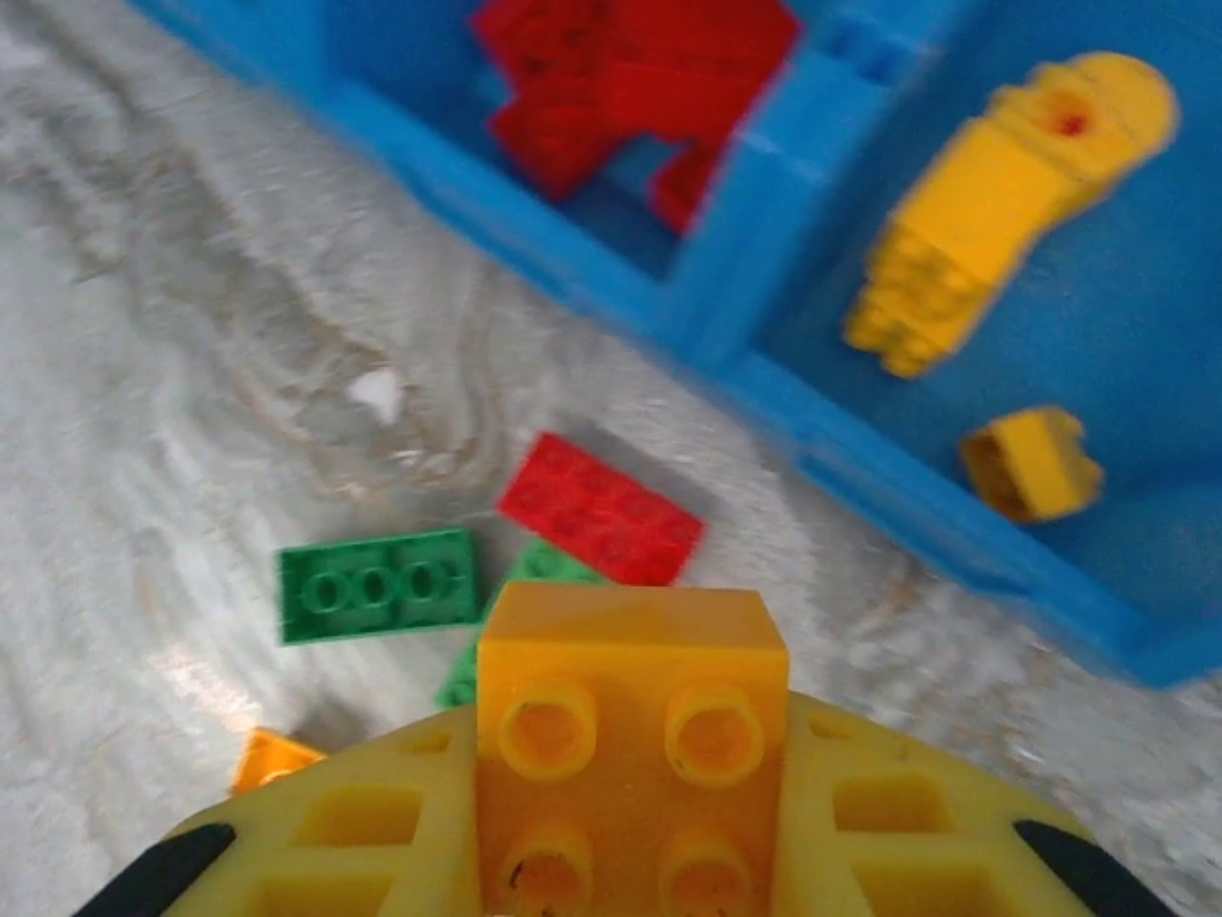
Shove the orange-yellow brick at x=631, y=711 toward the green lego at x=409, y=581: does it go left or right in this picture?
left
If a second camera were placed far out along the first camera's view direction, facing back at it, which object would it see as closer, the orange-yellow brick at x=631, y=711 or the red lego at x=569, y=497?
the red lego
Would a robot that believes the orange-yellow brick at x=631, y=711 is further left than the green lego at x=409, y=581 in this view be mistaken?
yes
Suppose the red lego at x=569, y=497 were placed in the orange-yellow brick at x=631, y=711's spot. Would it appear larger in the camera image than it does now?
yes
